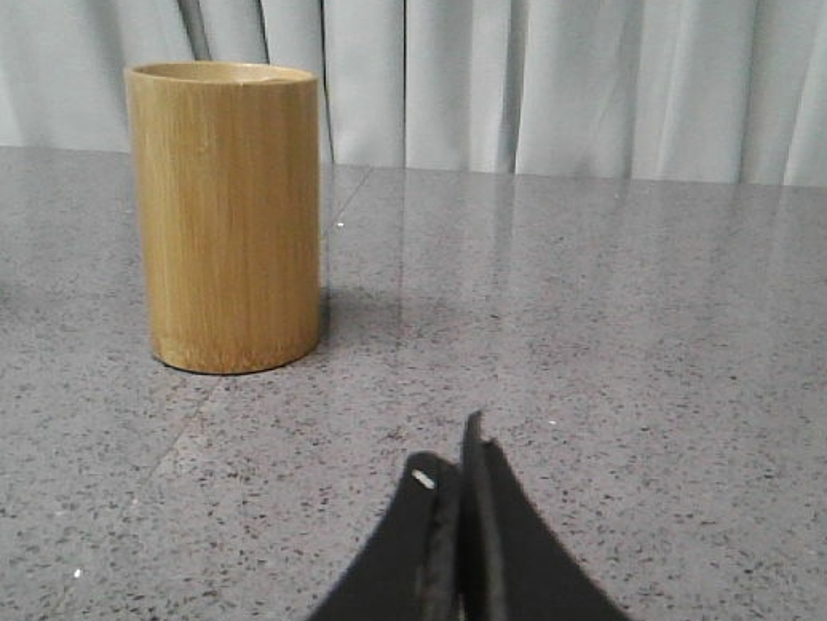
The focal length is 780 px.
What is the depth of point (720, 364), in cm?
38.7
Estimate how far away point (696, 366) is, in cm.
38.4
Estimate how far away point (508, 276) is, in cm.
49.5
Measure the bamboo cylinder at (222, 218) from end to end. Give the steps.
Actual size ≈ 14.8 cm
Edges: (220, 62), (225, 372)
Size in pixels = √((225 - 220)² + (372 - 62)²) = 310 px
